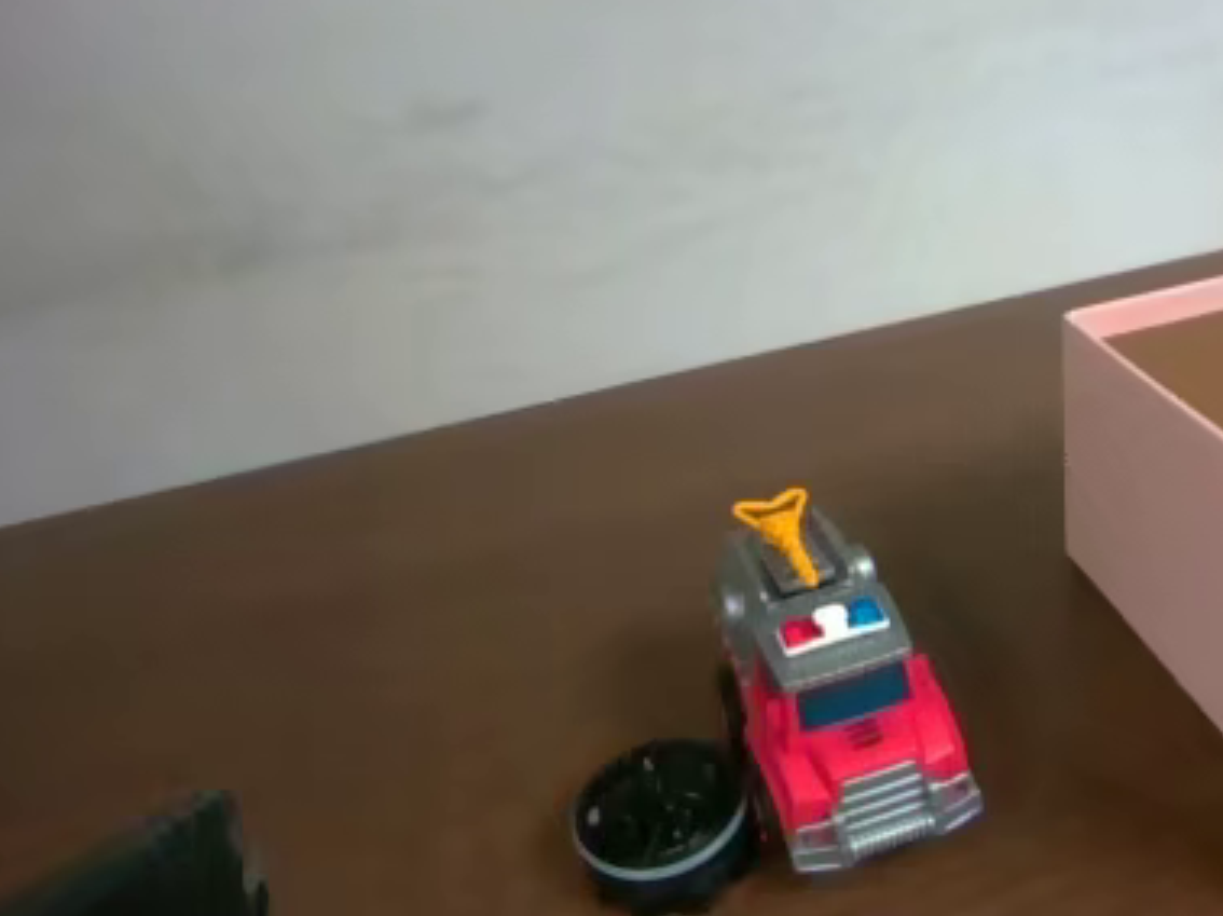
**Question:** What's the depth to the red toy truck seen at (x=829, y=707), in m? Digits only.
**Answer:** 0.286

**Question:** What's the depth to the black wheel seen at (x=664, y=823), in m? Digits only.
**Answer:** 0.303

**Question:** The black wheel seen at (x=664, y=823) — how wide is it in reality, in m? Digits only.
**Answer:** 0.053

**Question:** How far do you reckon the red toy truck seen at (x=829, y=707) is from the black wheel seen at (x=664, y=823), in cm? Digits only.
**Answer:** 6.2

